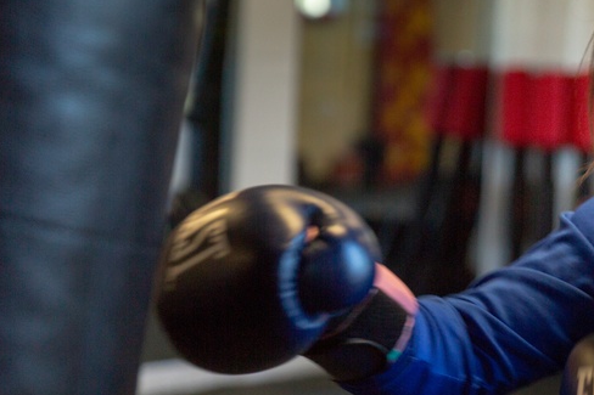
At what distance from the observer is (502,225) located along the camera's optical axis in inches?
197

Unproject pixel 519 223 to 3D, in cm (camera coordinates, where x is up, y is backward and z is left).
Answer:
(-10, -470, -88)

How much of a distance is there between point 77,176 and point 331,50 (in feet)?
11.9

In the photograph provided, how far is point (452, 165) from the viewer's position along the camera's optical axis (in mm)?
4880

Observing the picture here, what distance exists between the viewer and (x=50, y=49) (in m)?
1.04

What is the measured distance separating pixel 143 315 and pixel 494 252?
4042mm

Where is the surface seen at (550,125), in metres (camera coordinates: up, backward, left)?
(0.26, -4.35, -0.93)

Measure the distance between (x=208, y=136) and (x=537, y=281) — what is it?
312 centimetres

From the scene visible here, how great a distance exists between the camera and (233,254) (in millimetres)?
1058

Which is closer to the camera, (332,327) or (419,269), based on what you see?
(332,327)

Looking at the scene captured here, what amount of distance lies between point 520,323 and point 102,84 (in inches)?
19.9

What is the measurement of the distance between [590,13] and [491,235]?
40.4 inches

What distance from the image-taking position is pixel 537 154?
15.9 ft

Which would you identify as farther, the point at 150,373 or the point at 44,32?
the point at 150,373

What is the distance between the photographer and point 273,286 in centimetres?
104

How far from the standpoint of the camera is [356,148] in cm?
473

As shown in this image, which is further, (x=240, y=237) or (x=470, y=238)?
(x=470, y=238)

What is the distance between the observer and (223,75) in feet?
14.4

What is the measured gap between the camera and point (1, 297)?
41.0 inches

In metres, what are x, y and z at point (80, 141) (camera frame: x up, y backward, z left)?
(0.05, -1.07, 0.19)

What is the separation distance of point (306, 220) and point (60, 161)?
224mm
